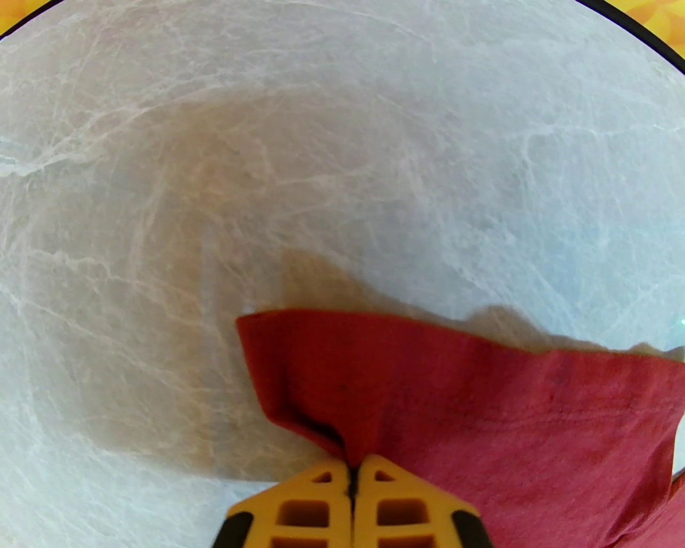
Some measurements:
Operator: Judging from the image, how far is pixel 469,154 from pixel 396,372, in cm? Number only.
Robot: 6
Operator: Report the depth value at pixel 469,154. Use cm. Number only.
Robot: 9
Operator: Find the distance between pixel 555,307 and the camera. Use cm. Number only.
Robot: 10
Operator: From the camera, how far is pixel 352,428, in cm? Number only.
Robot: 9
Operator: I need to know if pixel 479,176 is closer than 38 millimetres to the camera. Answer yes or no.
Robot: no
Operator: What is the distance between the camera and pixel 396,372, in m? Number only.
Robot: 0.09
